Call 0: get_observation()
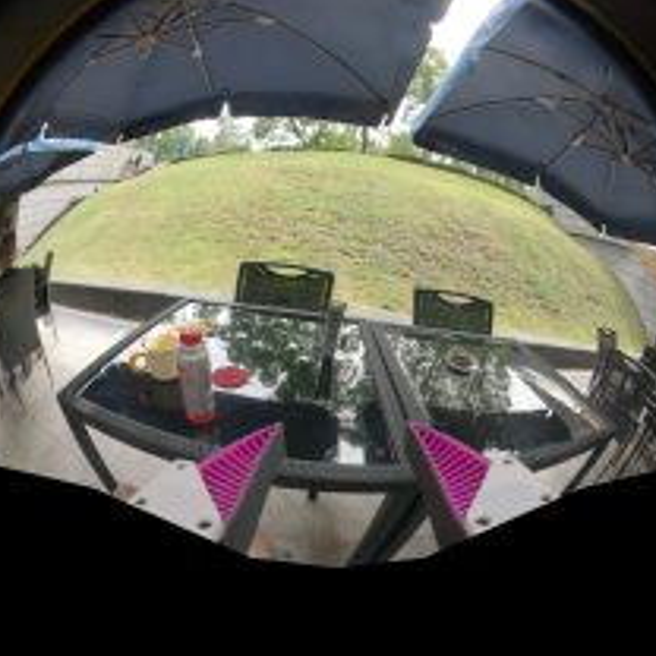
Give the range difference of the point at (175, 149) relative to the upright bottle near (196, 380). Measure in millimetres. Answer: 4063 mm.
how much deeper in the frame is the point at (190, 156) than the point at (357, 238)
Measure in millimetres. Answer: 750 mm.
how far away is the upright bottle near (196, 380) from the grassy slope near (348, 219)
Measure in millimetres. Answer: 4133 mm.
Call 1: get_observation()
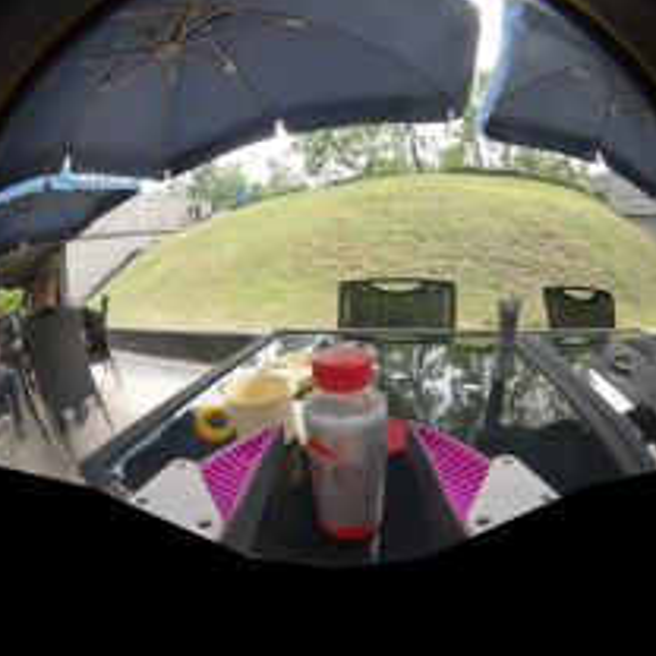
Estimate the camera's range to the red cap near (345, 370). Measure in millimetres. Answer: 164 mm.
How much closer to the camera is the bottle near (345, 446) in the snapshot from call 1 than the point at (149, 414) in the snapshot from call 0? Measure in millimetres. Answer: 276 mm.
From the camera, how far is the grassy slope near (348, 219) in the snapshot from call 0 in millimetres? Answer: 4103 mm.
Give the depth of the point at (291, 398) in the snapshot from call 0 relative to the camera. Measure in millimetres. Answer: 585 mm.
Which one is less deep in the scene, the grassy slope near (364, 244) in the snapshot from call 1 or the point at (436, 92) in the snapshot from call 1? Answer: The point at (436, 92) in the snapshot from call 1.
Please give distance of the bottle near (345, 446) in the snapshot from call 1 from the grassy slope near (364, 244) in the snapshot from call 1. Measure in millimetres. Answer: 4042 mm.
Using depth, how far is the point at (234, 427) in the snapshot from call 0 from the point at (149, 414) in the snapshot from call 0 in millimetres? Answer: 182 mm.
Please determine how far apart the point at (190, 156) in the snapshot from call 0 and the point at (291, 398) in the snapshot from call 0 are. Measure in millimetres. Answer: 6355 mm.
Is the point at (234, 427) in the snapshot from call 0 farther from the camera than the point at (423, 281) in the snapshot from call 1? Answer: Nope.
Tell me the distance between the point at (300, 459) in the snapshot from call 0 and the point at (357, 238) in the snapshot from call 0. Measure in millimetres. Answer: 3796 mm.
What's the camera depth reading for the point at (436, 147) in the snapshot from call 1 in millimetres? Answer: 4218 mm.
